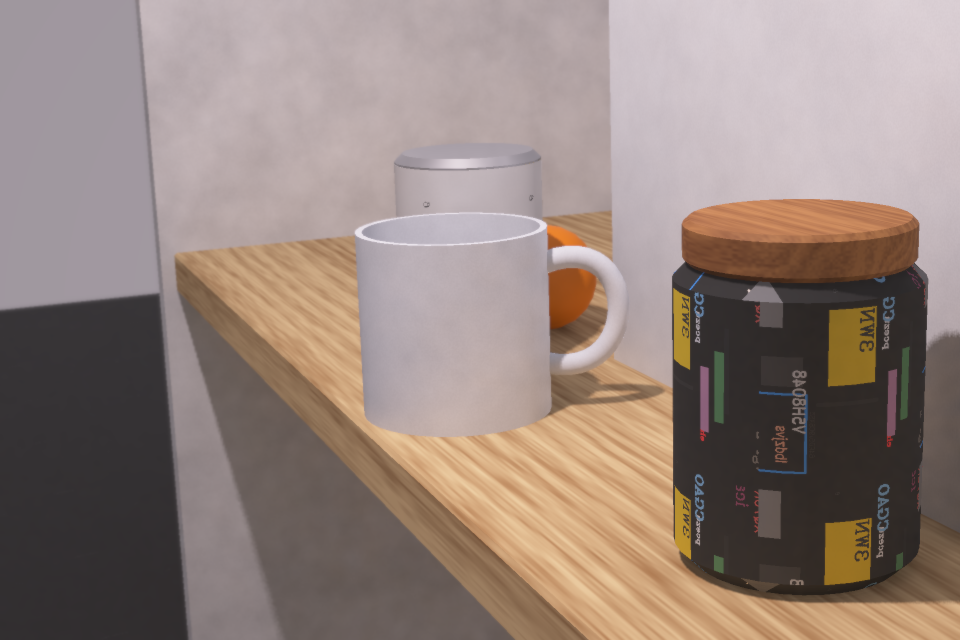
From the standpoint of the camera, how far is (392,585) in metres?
1.256

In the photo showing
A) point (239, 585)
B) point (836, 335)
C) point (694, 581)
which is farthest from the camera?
point (239, 585)

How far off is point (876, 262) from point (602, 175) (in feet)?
2.577

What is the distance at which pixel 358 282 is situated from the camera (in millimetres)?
692

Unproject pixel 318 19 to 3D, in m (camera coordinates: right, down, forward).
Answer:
(-0.120, -0.223, 1.141)

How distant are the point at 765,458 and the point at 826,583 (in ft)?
0.149

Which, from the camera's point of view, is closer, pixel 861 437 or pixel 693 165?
pixel 861 437

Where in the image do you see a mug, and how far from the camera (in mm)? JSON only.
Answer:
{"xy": [468, 321], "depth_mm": 661}

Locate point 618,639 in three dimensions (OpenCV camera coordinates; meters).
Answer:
(0.042, 0.097, 0.467)

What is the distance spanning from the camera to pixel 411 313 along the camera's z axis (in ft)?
2.178

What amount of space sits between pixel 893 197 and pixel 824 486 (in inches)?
5.12

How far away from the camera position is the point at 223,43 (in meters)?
1.119

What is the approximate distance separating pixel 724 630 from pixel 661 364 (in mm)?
283

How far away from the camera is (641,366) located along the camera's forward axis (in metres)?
0.765

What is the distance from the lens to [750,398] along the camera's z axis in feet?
1.573

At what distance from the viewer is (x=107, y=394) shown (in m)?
3.857

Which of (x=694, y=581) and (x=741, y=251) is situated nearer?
(x=741, y=251)

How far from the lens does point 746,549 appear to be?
491mm
